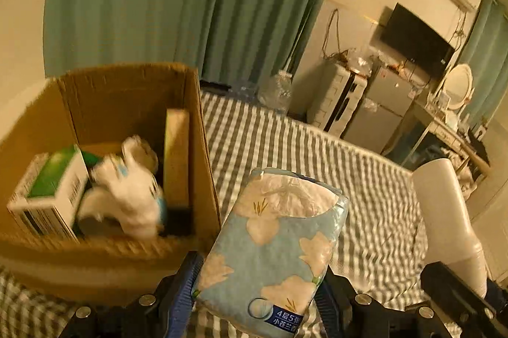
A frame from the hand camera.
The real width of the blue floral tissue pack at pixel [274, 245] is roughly 1.9 in.
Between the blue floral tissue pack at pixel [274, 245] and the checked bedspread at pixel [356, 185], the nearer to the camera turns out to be the blue floral tissue pack.
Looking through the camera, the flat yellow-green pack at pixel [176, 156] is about 8.3 in away.
